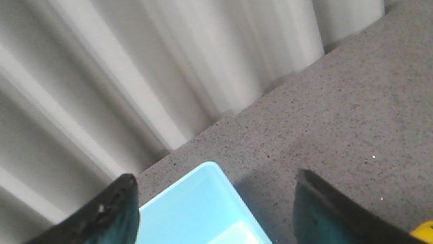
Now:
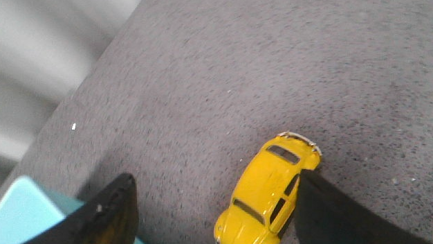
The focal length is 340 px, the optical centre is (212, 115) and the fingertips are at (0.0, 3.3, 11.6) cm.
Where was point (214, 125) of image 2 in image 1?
[369, 187]
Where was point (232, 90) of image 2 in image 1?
[395, 163]
